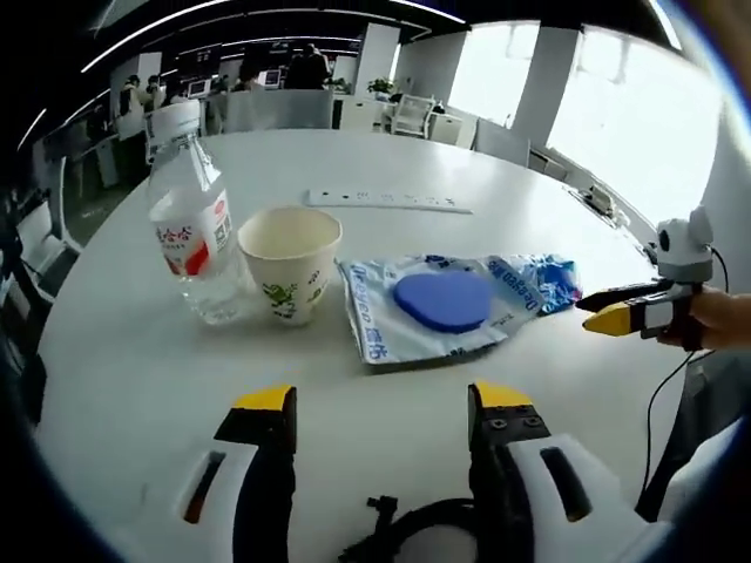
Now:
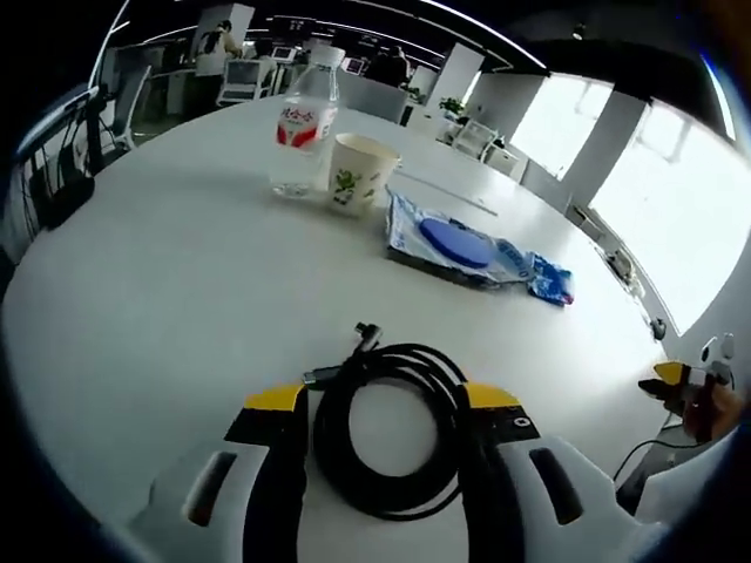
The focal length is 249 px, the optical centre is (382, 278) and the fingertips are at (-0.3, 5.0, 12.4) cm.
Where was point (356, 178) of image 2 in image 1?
[290, 290]
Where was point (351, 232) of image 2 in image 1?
[309, 349]
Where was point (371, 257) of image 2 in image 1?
[346, 378]
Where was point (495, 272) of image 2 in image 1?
[500, 320]
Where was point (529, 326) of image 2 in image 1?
[547, 356]
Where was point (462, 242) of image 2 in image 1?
[452, 296]
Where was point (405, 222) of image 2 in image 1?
[374, 303]
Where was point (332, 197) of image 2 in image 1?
[272, 310]
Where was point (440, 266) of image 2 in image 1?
[437, 358]
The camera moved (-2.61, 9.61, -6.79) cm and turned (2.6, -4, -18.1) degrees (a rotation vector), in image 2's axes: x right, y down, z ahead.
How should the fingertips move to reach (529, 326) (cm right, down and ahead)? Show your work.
Match in image 1: (547, 356)
Lens distortion: too large to triangulate
Depth: about 26.0 cm
Right of the camera: about 17.9 cm
Down from the camera: about 5.8 cm
Offset = (right, down, depth) - fingertips = (17.9, 5.8, 26.0) - (-0.3, 5.0, 12.4) = (18.2, 0.8, 13.6) cm
Between the fingers? no
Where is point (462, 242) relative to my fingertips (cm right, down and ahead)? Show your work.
Match in image 1: (452, 296)
Lens distortion: small
With the camera's turn undone = (452, 296) rotated by (-2.6, 4, 18.1) degrees = (460, 332)
Parallax in y = 332 - 242 = 90 px
Pixels from centre = 332 - 278 = 54 px
Depth = (focal length * move down - pixels from centre * move ahead) / parallax = (249 * 9.61 - 54 * (-6.79)) / 90 = (2392.89 - (-366.66)) / 90 = 2759.55 / 90 = 30.7 cm
Right of the camera: about 10.4 cm
Down from the camera: about -4.7 cm
Offset = (right, down, depth) - fingertips = (10.4, -4.7, 30.7) - (-0.3, 5.0, 12.4) = (10.7, -9.7, 18.3) cm
Between the fingers? no
